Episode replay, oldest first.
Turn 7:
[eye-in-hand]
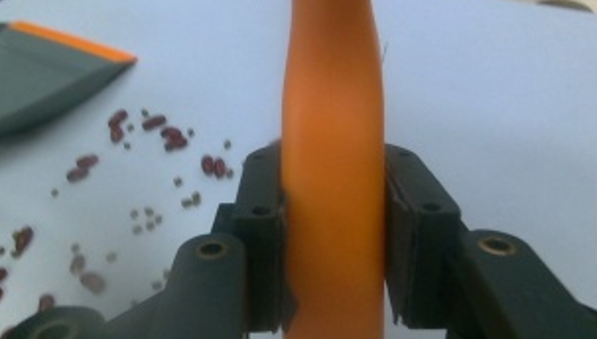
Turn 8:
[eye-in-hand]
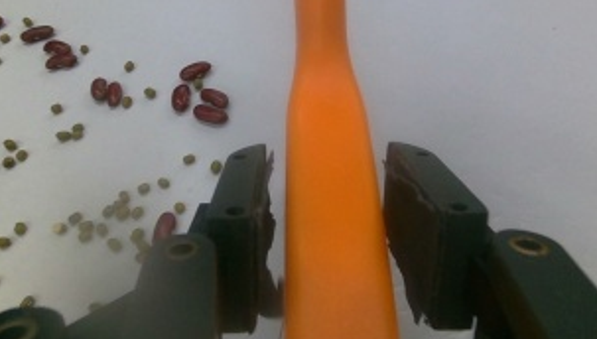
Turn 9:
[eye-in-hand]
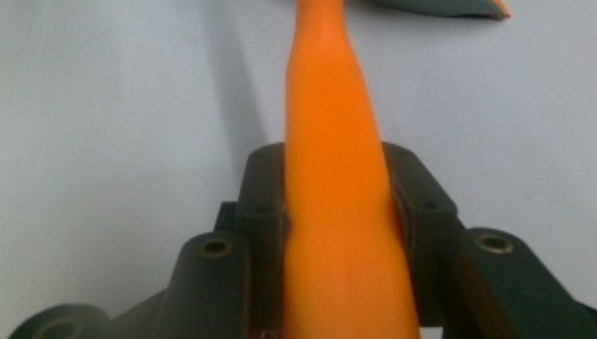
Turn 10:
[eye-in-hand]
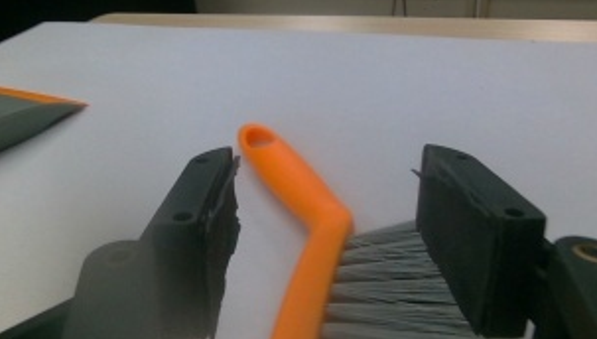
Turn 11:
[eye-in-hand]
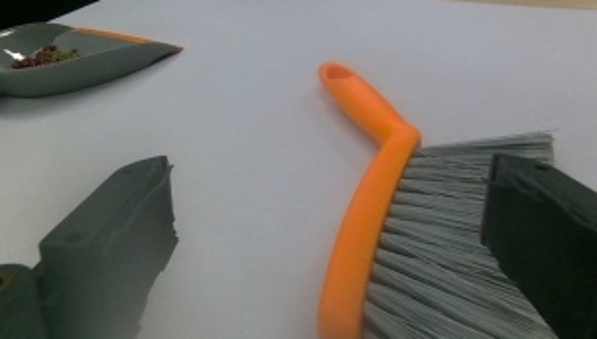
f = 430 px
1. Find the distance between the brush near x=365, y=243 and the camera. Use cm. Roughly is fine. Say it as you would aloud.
sixteen centimetres
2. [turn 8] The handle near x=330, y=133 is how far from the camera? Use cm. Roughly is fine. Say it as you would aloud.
nine centimetres
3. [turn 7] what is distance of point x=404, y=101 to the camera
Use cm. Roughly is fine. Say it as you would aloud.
twenty-nine centimetres
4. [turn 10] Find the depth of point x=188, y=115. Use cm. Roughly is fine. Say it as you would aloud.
thirty-one centimetres
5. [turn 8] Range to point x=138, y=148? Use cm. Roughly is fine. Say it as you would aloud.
nineteen centimetres
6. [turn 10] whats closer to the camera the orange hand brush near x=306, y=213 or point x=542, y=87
the orange hand brush near x=306, y=213
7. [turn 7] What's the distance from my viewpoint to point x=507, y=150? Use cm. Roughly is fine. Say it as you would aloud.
twenty-five centimetres
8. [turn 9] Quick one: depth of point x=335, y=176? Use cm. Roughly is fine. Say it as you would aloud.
nine centimetres
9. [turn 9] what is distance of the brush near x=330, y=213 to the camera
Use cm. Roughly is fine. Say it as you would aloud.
eight centimetres
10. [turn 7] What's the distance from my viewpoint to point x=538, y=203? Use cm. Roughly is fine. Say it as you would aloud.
twenty-three centimetres
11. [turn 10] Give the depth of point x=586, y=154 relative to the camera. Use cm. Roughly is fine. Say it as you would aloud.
twenty-two centimetres
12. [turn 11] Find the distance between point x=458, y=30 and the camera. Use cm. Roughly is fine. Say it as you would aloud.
thirty-four centimetres
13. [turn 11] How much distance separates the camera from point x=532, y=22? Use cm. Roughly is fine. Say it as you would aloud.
thirty-three centimetres
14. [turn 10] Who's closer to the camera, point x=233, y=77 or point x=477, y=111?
point x=477, y=111
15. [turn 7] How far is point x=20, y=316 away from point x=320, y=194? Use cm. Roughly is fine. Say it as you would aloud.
twenty-three centimetres
